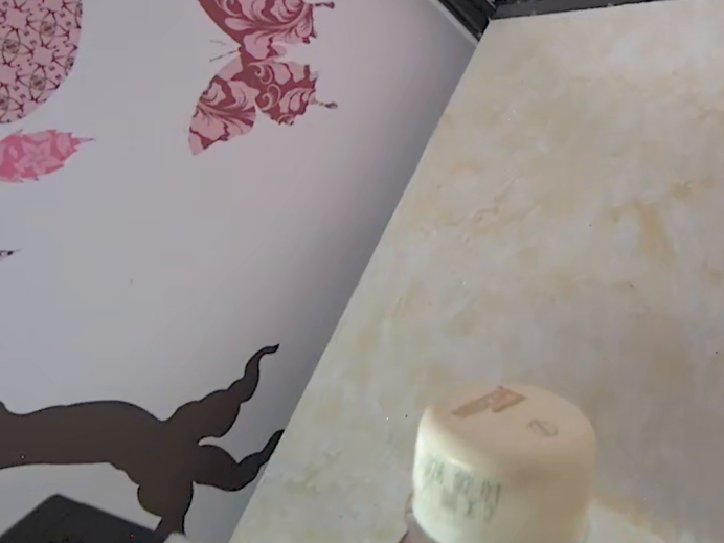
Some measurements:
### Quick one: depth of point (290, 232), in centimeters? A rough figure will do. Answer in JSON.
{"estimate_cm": 75}

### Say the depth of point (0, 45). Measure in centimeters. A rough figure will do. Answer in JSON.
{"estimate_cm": 62}

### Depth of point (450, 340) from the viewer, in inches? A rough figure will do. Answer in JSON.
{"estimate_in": 22}

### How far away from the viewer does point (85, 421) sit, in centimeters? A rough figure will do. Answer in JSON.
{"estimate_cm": 70}

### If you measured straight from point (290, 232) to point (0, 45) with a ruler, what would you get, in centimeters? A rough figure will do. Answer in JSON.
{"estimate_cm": 26}

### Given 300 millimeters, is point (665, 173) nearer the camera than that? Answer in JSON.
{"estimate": false}

